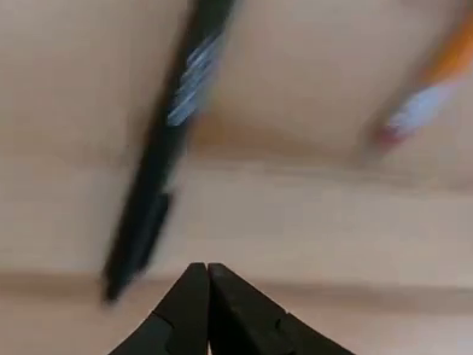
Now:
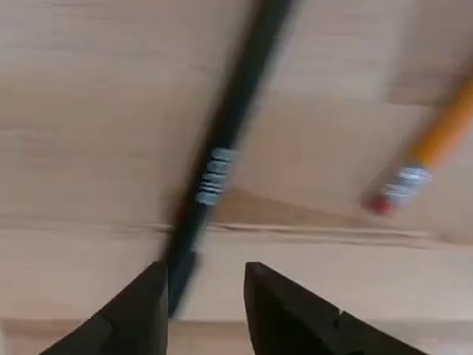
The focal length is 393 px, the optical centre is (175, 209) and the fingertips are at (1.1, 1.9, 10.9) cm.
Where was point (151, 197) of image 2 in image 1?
[114, 117]
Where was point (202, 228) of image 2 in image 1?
[176, 162]
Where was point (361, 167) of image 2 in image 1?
[364, 88]
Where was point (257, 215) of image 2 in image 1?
[240, 146]
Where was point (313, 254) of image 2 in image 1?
[301, 196]
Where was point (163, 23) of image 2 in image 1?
out of view
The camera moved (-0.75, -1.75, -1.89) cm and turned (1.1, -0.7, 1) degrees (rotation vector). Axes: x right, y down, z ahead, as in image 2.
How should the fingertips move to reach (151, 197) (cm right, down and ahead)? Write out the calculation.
In image 1: (114, 117)
Lens distortion: small
Without the rotation = (114, 117) rotated by (-1.1, 0.7, -1) degrees = (118, 126)
Disparity in y = 126 - 197 = -71 px
Pixels from centre = 126 - 209 = -83 px
Depth = (focal length * move down - pixels from centre * move ahead) / disparity = (393 * (-1.75) - (-83) * (-1.89)) / (-71) = (-687.75 - 156.87) / (-71) = -844.62 / (-71) = 11.9 cm
Right of the camera = (x - centre x) * depth / focal length = (151 - 175) * 11.9 / 393 = -0.7 cm
Down from the camera = (y - centre y) * depth / focal length = (197 - 209) * 11.9 / 393 = -0.4 cm
From the fingertips = (right, down, depth) - fingertips = (-0.7, -0.4, 11.9) - (1.1, 1.9, 10.9) = (-1.8, -2.3, 1.0) cm
Between the fingers? no
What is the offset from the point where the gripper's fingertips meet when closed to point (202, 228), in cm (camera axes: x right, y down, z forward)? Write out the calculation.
In image 1: (176, 162)
Lens distortion: small
Without the rotation = (176, 162) rotated by (-1.1, 0.7, -1) degrees = (180, 170)
Disparity in y = 170 - 228 = -58 px
Pixels from centre = 170 - 209 = -39 px
Depth = (focal length * move down - pixels from centre * move ahead) / disparity = (393 * (-1.75) - (-39) * (-1.89)) / (-58) = (-687.75 - 73.71) / (-58) = -761.46 / (-58) = 13.1 cm
Right of the camera = (x - centre x) * depth / focal length = (202 - 175) * 13.1 / 393 = 0.9 cm
Down from the camera = (y - centre y) * depth / focal length = (228 - 209) * 13.1 / 393 = 0.6 cm
From the fingertips = (right, down, depth) - fingertips = (0.9, 0.6, 13.1) - (1.1, 1.9, 10.9) = (-0.2, -1.3, 2.2) cm
Between the fingers? no
